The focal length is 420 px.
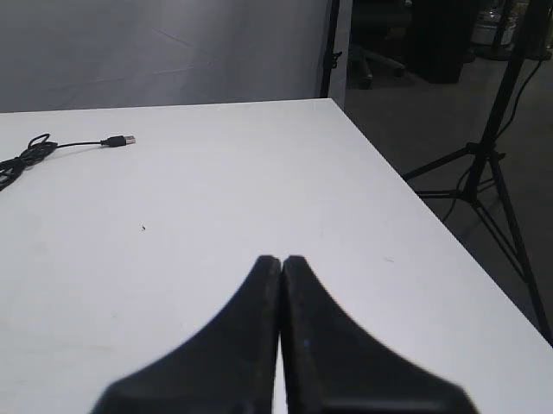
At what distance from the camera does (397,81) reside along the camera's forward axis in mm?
2542

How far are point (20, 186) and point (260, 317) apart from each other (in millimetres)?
457

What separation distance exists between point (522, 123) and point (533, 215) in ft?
2.74

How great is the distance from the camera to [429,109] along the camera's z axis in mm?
2208

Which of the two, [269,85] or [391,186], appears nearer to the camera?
[391,186]

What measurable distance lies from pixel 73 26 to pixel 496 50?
9.090ft

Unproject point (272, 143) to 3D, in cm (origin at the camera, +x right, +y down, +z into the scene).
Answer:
(-0.4, -6.0, 55.4)

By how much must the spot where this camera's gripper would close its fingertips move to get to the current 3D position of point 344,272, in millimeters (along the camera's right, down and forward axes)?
(56, 36, 241)

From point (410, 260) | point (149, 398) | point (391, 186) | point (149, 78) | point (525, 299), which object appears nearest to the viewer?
point (149, 398)

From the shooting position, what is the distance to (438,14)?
2378mm

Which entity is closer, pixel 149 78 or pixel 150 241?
pixel 150 241

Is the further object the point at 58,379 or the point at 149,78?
the point at 149,78

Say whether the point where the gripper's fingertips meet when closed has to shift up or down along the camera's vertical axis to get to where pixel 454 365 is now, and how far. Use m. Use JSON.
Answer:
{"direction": "down", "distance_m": 0.086}

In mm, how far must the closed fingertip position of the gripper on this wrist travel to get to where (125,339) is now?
221

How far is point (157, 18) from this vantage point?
855mm

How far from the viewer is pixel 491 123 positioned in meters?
1.07

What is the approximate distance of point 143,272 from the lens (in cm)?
35.3

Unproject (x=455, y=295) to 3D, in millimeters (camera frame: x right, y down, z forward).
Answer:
(144, 85, 345)

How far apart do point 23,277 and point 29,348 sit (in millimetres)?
75

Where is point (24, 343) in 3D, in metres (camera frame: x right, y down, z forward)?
(-0.172, 0.106, 0.295)

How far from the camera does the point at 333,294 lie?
340 millimetres

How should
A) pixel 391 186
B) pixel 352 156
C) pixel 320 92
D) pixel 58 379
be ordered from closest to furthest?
1. pixel 58 379
2. pixel 391 186
3. pixel 352 156
4. pixel 320 92

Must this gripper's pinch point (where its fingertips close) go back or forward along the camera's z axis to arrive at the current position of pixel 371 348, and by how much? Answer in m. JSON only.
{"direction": "back", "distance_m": 0.051}

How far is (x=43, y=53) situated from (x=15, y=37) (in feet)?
0.17

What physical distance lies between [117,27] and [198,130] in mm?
411

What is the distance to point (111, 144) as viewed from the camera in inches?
20.76

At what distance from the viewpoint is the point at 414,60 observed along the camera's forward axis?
2.60 metres
